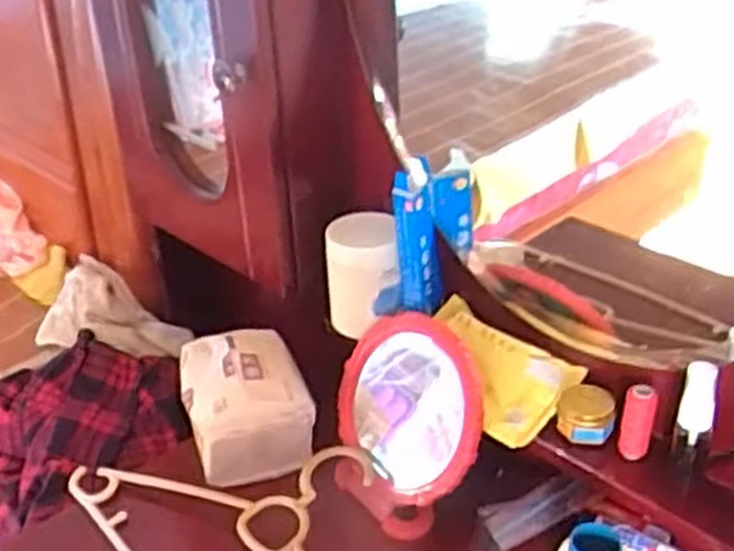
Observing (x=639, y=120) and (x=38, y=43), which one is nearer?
(x=38, y=43)

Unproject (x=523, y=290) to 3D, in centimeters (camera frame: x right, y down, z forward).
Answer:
(13.1, 1.3, 73.2)

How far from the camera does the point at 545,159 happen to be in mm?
1565

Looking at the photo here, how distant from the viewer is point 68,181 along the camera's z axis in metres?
1.09

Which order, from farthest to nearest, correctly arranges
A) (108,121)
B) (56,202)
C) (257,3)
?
(56,202) → (108,121) → (257,3)

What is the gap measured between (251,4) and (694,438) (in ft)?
1.50

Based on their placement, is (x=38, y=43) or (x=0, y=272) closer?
(x=38, y=43)

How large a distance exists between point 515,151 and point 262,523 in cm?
98.9

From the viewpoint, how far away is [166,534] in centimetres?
69.7

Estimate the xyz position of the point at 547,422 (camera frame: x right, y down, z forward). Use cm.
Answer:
(13.0, 10.6, 62.7)

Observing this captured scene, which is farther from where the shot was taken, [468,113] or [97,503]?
[468,113]

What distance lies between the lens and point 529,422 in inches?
24.86

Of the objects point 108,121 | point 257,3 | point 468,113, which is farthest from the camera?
point 468,113

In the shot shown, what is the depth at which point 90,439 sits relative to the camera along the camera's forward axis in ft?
2.90

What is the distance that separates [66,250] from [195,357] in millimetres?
421

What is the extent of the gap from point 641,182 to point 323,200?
114.5cm

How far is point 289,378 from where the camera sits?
2.612ft

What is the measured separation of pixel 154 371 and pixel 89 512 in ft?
0.89

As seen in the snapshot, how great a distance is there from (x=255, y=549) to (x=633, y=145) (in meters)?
1.21

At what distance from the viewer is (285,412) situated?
2.381ft

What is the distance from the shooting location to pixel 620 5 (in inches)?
89.08

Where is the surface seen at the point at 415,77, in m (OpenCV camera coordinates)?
(0.097, -0.396, 1.738)

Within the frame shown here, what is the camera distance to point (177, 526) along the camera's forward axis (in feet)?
2.29
